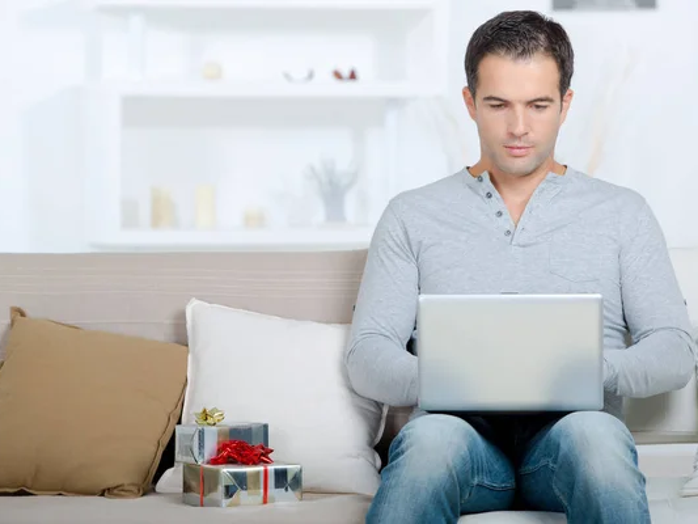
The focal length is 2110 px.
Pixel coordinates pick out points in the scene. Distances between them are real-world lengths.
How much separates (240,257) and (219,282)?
70mm

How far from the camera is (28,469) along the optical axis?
3.45 meters

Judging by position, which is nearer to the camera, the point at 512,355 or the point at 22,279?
the point at 512,355

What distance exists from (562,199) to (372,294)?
1.20 ft

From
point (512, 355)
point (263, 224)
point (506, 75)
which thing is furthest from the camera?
point (263, 224)

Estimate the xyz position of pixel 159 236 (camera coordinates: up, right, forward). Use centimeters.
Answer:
(9, -64, 710)

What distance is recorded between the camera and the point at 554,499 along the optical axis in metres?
2.97

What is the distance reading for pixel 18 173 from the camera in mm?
7560

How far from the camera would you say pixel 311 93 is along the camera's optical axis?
718 cm

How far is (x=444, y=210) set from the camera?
3.63m

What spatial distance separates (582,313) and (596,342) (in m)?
0.04

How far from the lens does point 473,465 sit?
9.56ft

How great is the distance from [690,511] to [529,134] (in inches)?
27.7

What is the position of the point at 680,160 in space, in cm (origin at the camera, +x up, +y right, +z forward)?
(36, 118, 753)

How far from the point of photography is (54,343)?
366cm

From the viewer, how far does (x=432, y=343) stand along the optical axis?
276 cm

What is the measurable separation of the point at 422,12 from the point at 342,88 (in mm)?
398

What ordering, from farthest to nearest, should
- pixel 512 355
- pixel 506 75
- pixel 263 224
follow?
pixel 263 224 > pixel 506 75 > pixel 512 355

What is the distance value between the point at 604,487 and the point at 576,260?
34.7 inches

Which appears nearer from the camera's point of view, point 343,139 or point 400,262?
point 400,262

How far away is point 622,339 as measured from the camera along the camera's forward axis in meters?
3.50

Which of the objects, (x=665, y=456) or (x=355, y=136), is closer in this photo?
(x=665, y=456)

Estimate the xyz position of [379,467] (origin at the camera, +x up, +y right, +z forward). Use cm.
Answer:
(-35, 5, 364)
